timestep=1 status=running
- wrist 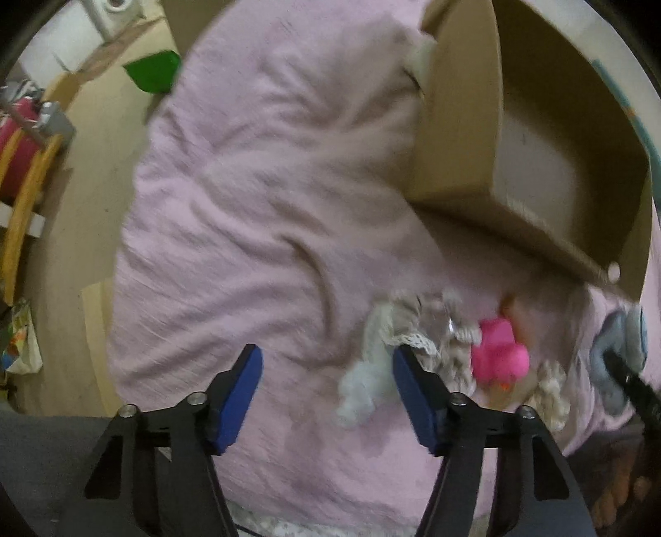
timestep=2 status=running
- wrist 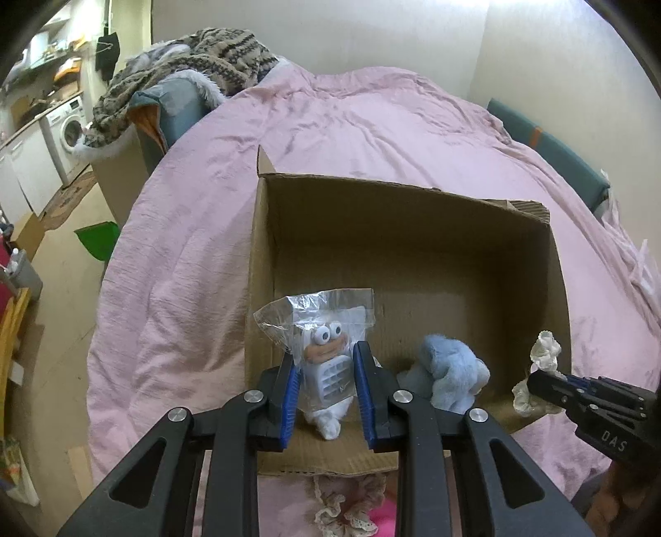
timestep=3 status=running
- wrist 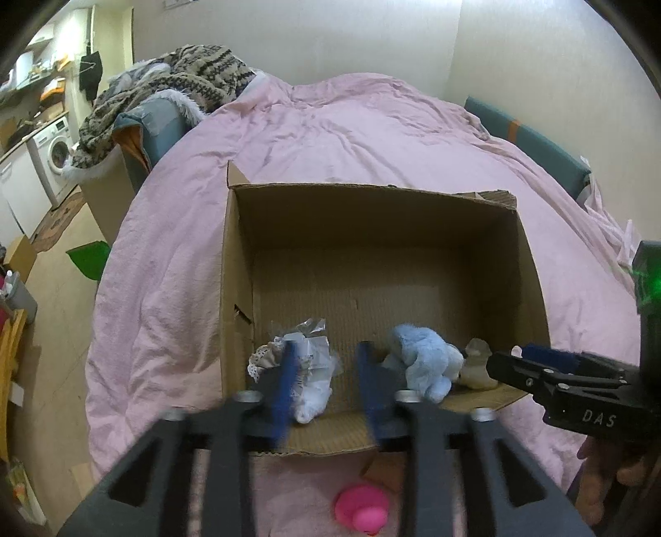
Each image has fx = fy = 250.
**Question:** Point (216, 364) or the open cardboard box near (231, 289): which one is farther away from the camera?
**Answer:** point (216, 364)

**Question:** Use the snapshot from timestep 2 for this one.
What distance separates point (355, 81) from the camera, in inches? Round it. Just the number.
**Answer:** 40

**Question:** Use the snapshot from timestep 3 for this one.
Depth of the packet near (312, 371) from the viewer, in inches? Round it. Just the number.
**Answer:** 9

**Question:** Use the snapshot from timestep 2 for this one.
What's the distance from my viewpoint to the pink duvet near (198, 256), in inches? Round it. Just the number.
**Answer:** 11

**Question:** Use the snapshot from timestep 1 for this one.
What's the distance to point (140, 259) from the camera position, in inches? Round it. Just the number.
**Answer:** 6

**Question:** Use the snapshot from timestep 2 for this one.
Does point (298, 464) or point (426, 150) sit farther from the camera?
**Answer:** point (426, 150)

